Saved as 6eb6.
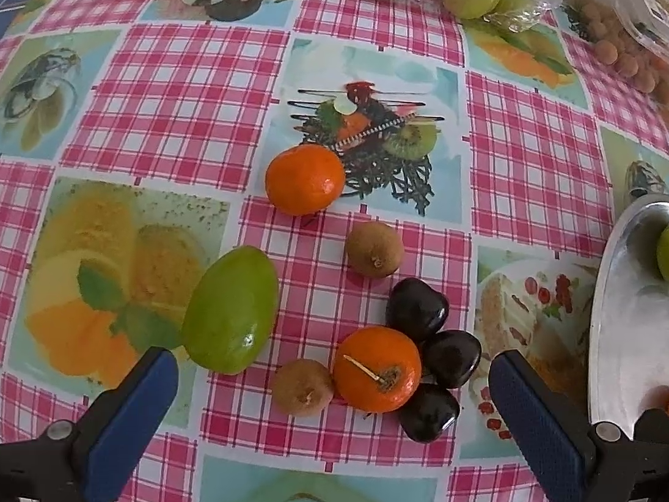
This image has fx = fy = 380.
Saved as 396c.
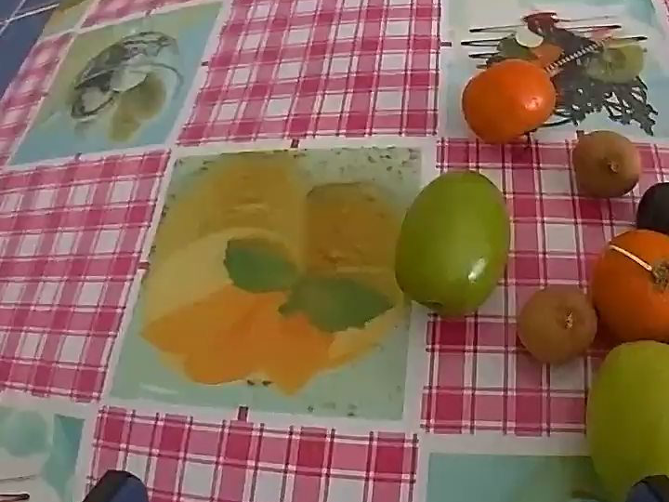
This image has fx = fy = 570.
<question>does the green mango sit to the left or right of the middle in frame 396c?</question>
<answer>right</answer>
